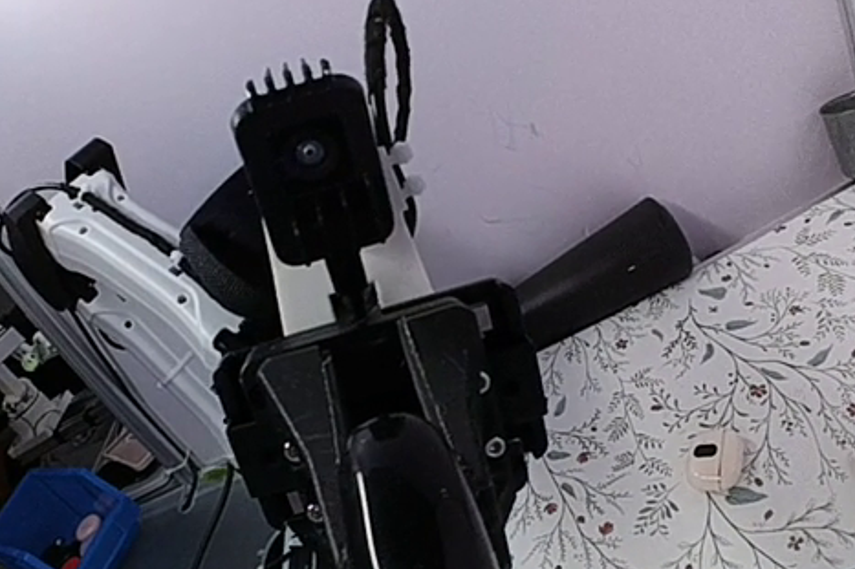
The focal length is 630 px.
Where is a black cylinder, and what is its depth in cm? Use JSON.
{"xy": [639, 253], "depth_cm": 61.2}
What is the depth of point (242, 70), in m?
0.579
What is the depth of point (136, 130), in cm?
60.4
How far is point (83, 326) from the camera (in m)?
0.699
